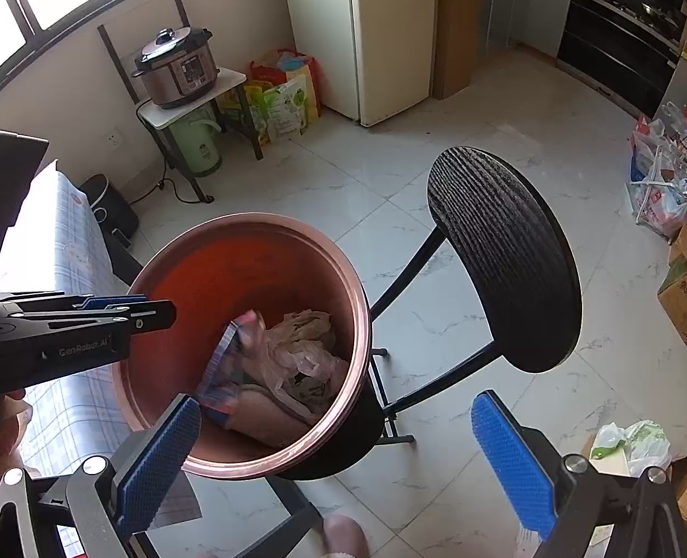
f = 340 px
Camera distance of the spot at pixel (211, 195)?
132.9 centimetres.
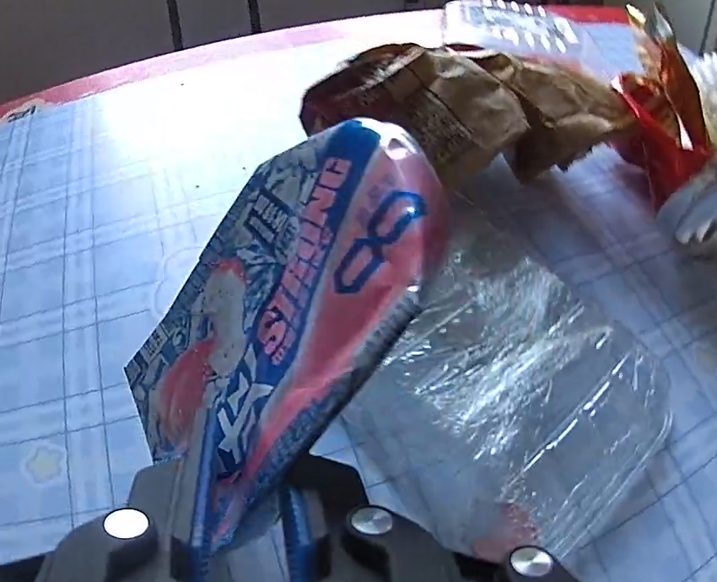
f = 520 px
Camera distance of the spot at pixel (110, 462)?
16.3 centimetres.
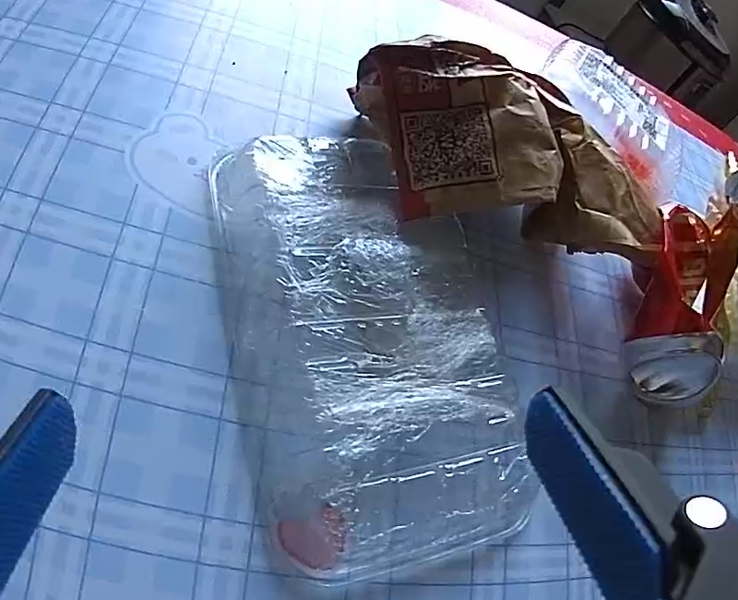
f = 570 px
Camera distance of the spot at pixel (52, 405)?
9.8 centimetres.
